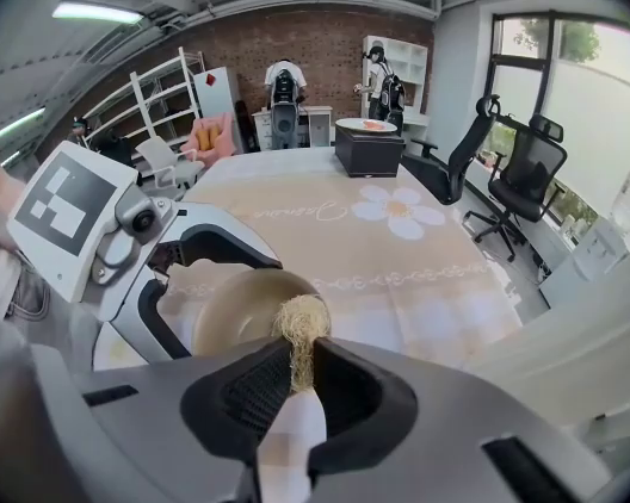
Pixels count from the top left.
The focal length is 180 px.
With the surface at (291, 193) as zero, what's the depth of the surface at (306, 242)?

Roughly -10.0 centimeters.

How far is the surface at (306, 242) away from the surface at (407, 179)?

approx 31.7 centimeters

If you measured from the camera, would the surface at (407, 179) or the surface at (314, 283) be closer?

The surface at (314, 283) is the nearer one.

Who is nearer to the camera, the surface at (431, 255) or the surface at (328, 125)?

The nearer one is the surface at (431, 255).

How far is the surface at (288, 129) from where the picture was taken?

217.2 centimeters, roughly.

